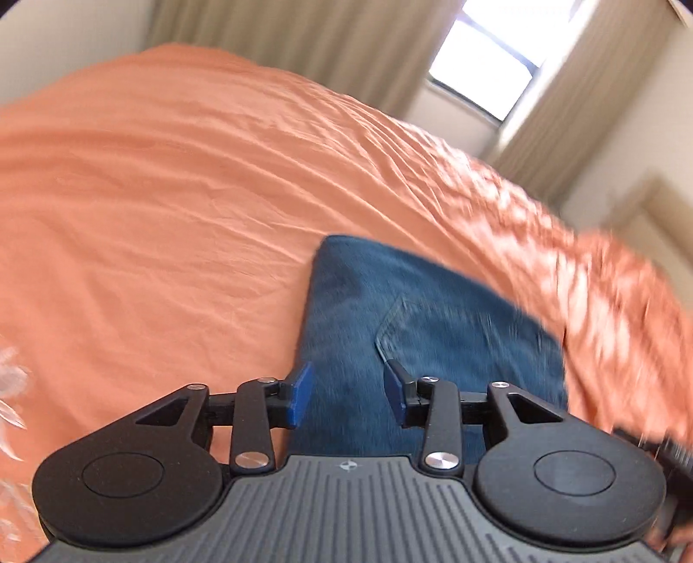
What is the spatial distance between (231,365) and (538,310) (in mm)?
486

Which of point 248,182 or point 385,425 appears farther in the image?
point 248,182

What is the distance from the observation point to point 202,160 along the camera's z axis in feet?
1.110

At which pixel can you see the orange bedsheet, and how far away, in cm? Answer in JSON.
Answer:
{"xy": [173, 217], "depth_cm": 27.6}

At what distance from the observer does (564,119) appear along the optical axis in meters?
1.292

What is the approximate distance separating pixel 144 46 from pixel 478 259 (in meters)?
1.777

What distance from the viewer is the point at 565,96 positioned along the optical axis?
1195 mm

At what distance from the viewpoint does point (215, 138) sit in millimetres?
377

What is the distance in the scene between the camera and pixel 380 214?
42.3 centimetres

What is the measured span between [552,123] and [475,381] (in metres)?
1.793

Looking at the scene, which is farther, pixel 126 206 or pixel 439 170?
pixel 439 170

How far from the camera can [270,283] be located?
27.3 cm

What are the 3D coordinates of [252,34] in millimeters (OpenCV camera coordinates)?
(-424, -1170, 1095)

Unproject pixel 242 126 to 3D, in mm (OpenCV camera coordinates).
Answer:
(-158, -253, 438)

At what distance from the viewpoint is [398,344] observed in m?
0.244

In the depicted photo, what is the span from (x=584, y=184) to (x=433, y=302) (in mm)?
2050

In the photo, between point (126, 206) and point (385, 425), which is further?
point (126, 206)

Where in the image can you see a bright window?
[490, 65]

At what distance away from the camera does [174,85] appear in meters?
0.452
